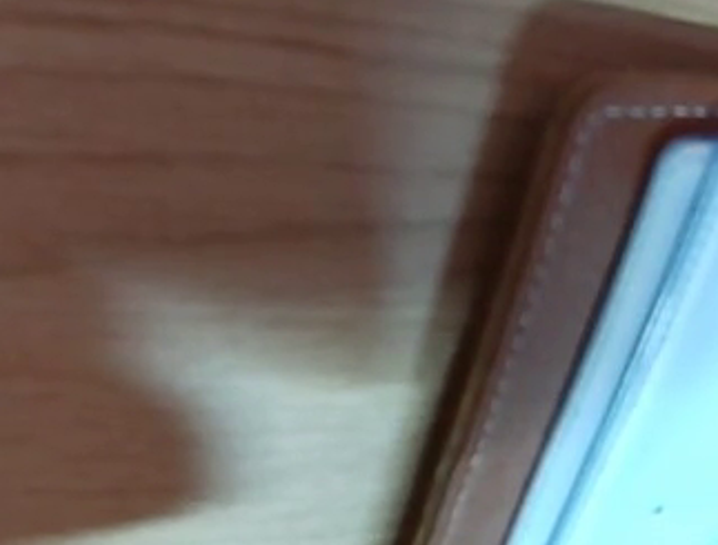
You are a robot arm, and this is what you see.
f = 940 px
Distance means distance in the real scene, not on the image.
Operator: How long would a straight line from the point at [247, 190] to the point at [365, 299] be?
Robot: 0.019 meters.
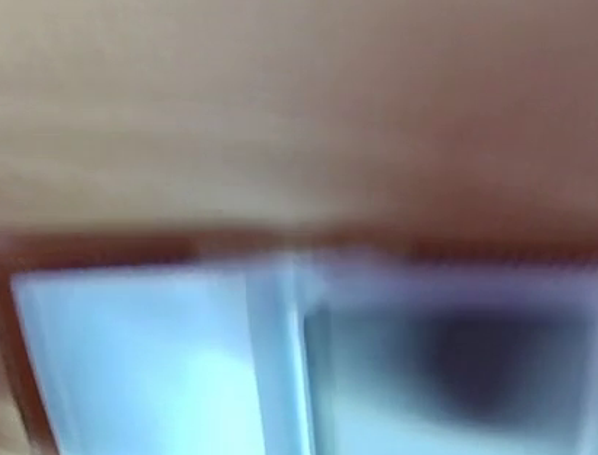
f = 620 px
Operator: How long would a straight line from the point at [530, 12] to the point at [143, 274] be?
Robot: 0.090 meters.
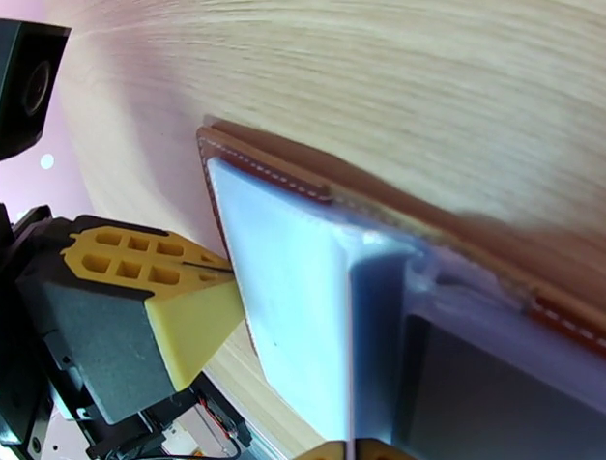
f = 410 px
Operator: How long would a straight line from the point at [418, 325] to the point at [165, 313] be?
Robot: 0.071 meters.
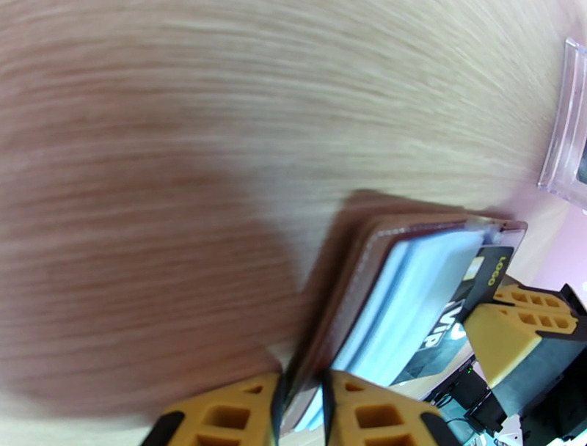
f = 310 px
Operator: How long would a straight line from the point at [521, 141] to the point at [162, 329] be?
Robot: 0.146 meters.
